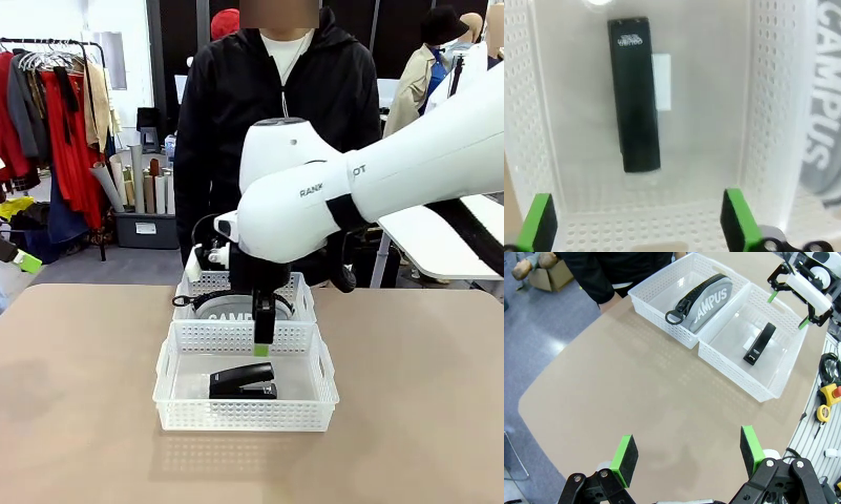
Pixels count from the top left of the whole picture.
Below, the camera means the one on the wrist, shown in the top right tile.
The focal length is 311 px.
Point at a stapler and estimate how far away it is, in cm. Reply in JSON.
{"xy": [634, 95], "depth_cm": 21.9}
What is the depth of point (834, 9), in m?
0.208
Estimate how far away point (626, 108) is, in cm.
22.0
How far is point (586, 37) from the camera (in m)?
0.249
